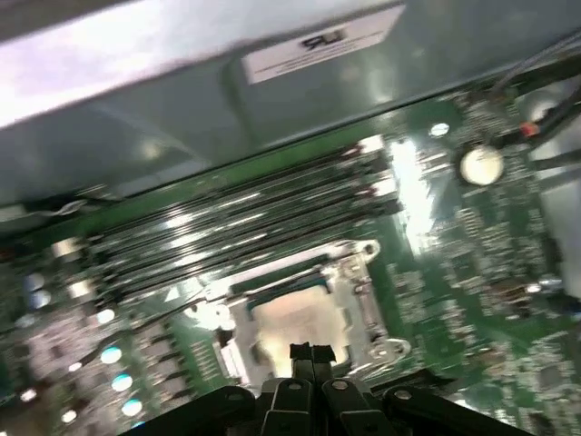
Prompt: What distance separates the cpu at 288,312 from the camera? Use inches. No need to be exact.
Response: 7 in

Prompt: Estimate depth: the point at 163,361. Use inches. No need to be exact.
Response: 7 in

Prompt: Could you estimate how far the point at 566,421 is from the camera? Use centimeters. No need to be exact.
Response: 20 cm

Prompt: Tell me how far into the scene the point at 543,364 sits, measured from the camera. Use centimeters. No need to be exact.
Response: 20 cm

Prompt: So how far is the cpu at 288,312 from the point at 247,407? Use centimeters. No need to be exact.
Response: 8 cm

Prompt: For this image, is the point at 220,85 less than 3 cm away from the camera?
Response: No

